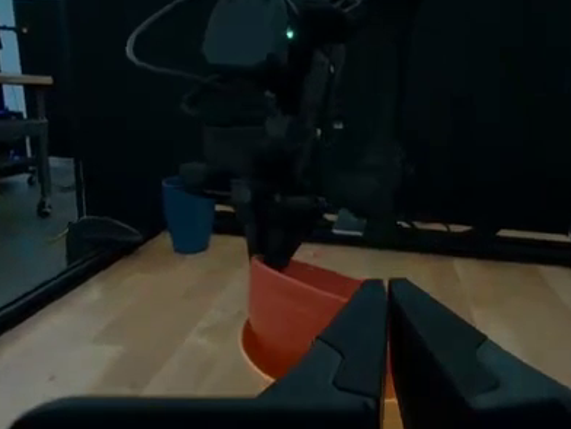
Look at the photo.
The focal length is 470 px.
Am I right that the spot at pixel (x=466, y=248) is closer to the camera than the spot at pixel (x=191, y=37), or not? Write 1 for yes and 0 for no. 1
How far is the spot at pixel (x=239, y=320) from where the picture was taken? (in cm) 53.2 centimeters
Checking: how far is the spot at pixel (x=193, y=270) from my camera right now? (in cm) 66.5 centimeters
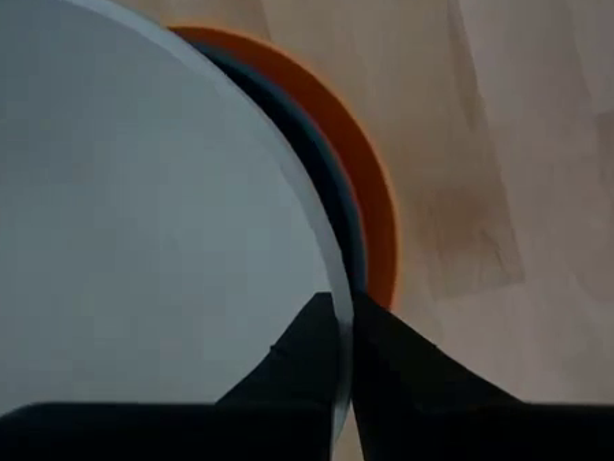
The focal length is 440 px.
Am I right that the spot at pixel (x=416, y=62) is closer to the camera than the spot at pixel (x=270, y=225), or not? Write 1 for yes and 0 for no. 0
How far is the spot at pixel (x=153, y=54) from where the picture was taken? (in cm) 10.8 centimeters
Checking: how far is the spot at pixel (x=536, y=84) from my camera right now? (in cm) 21.1 centimeters
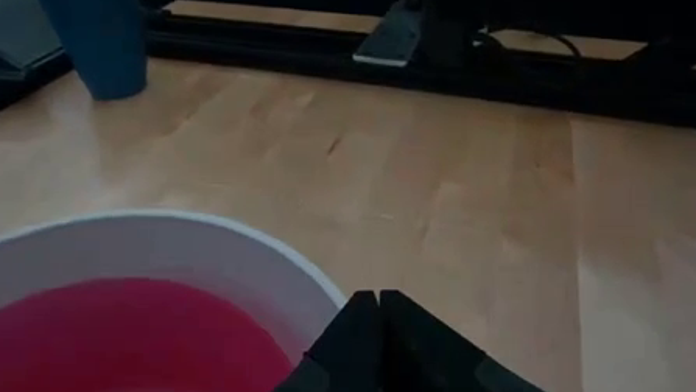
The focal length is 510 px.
Am I right that the spot at pixel (x=366, y=55) is closer to the camera than the spot at pixel (x=424, y=215), or not? Write 1 for yes and 0 for no. 0
How far is the spot at pixel (x=682, y=307) from where the picture was taken? (in cm) 27.9 centimeters
Checking: how far is the spot at pixel (x=379, y=266) from my camera right now? (in cm) 29.6 centimeters
